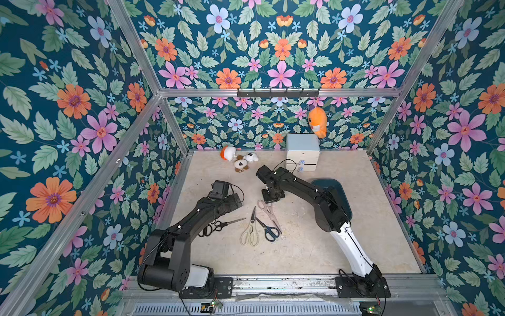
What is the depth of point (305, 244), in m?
0.863
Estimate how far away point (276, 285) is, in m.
0.762
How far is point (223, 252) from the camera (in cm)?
84.7
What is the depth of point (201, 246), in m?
0.869
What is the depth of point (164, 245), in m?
0.474
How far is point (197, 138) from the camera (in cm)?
120.2
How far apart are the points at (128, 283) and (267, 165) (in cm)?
82.6
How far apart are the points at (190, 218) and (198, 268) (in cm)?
18.8
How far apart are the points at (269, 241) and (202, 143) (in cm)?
74.0
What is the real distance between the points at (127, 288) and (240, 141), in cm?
87.7
